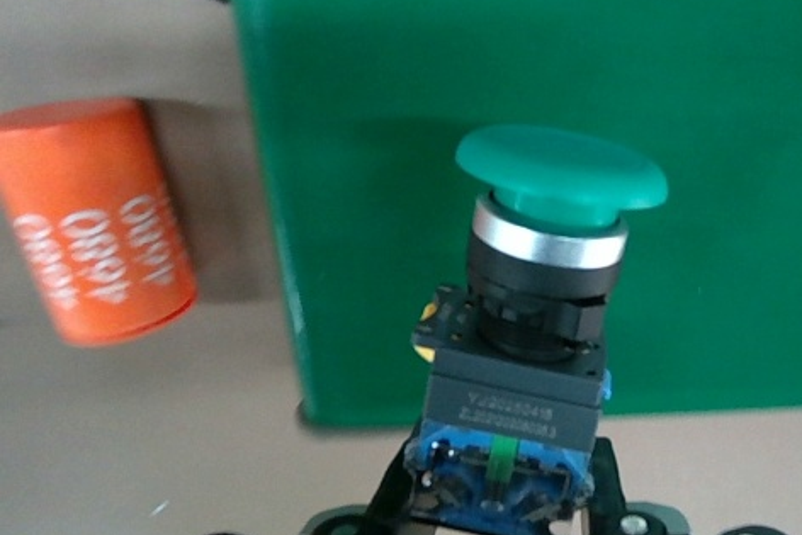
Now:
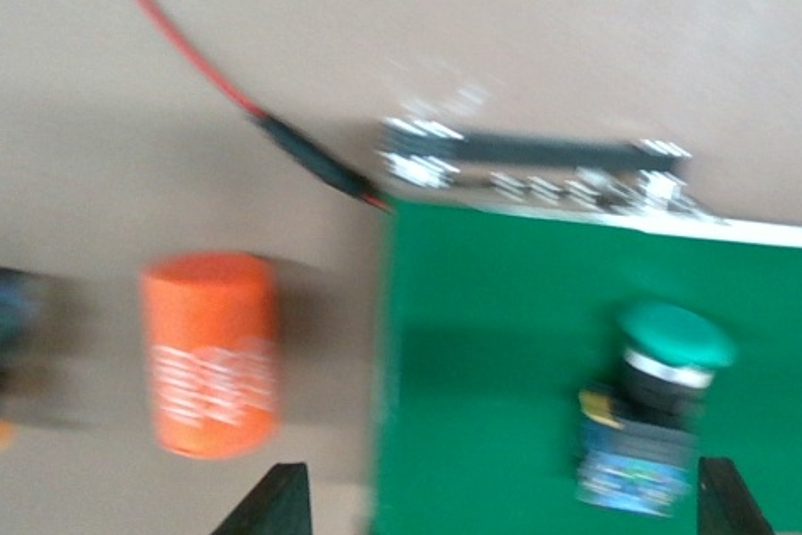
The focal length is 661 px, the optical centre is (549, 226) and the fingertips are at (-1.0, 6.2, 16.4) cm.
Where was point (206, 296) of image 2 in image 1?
[61, 151]
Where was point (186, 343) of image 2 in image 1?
[48, 212]
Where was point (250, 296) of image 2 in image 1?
[119, 145]
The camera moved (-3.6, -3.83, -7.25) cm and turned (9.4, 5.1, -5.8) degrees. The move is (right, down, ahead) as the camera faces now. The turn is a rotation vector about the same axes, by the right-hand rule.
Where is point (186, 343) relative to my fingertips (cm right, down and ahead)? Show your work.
Same point in image 1: (48, 212)
Lens distortion: small
With the camera's turn undone = (48, 212) rotated by (-9.4, -5.1, 5.8) degrees = (-55, 266)
Shift in x = -55 - 186 = -241 px
Pixels from centre = -55 - 549 = -604 px
Depth = (focal length * move right - pixels from centre * move ahead) / shift = (661 * (-3.6) - (-604) * (-7.25)) / (-241) = (-2379.6 - 4379) / (-241) = -6758.6 / (-241) = 28.0 cm
Right of the camera = (x - centre x) * depth / focal length = (186 - 549) * 28.0 / 661 = -15.4 cm
Down from the camera = (y - centre y) * depth / focal length = (343 - 226) * 28.0 / 661 = 5.0 cm
From the fingertips = (right, down, depth) - fingertips = (-15.4, 5.0, 28.0) - (-1.0, 6.2, 16.4) = (-14.4, -1.2, 11.6) cm
Between the fingers? no
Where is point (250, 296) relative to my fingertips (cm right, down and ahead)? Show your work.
Same point in image 1: (119, 145)
Lens distortion: small
With the camera's turn undone = (119, 145) rotated by (-9.4, -5.1, 5.8) degrees = (42, 204)
Shift in x = 42 - 250 = -208 px
Pixels from centre = 42 - 549 = -507 px
Depth = (focal length * move right - pixels from centre * move ahead) / shift = (661 * (-3.6) - (-507) * (-7.25)) / (-208) = (-2379.6 - 3675.75) / (-208) = -6055.35 / (-208) = 29.1 cm
Right of the camera = (x - centre x) * depth / focal length = (250 - 549) * 29.1 / 661 = -13.2 cm
Down from the camera = (y - centre y) * depth / focal length = (296 - 226) * 29.1 / 661 = 3.1 cm
From the fingertips = (right, down, depth) - fingertips = (-13.2, 3.1, 29.1) - (-1.0, 6.2, 16.4) = (-12.2, -3.1, 12.7) cm
Between the fingers? no
